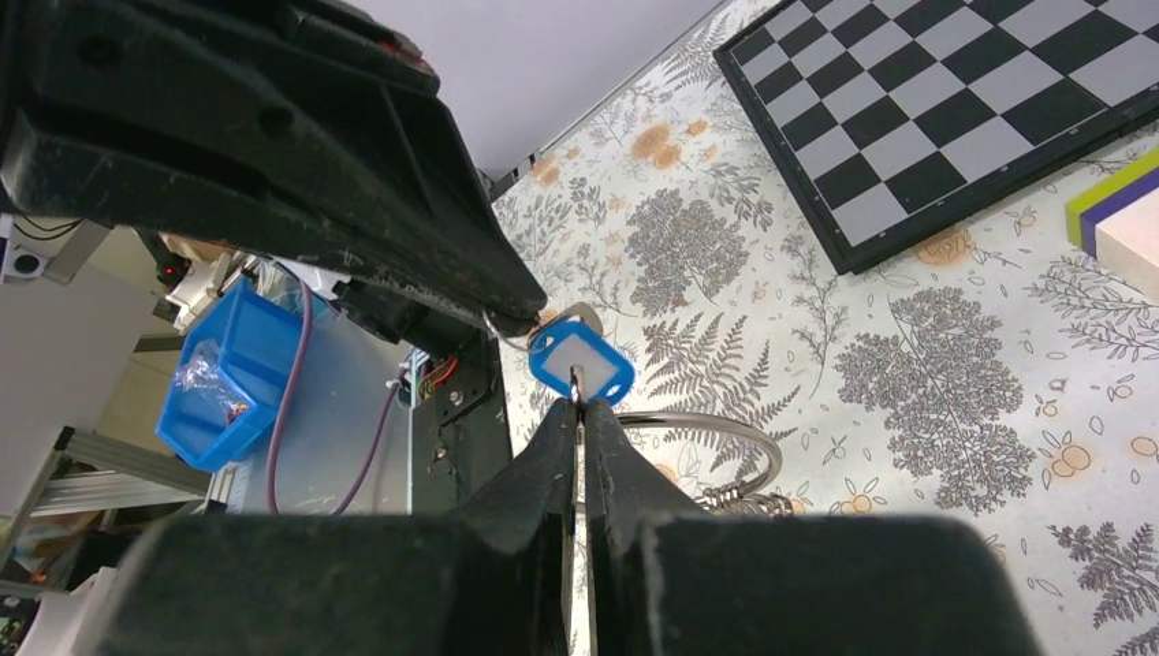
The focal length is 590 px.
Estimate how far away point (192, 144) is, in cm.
13.4
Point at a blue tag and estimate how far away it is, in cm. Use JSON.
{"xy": [565, 345], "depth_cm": 16.9}
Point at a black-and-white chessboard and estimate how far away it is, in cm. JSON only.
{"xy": [923, 101], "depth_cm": 38.9}
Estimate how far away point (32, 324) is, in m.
2.031
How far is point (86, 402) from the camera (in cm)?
210.1
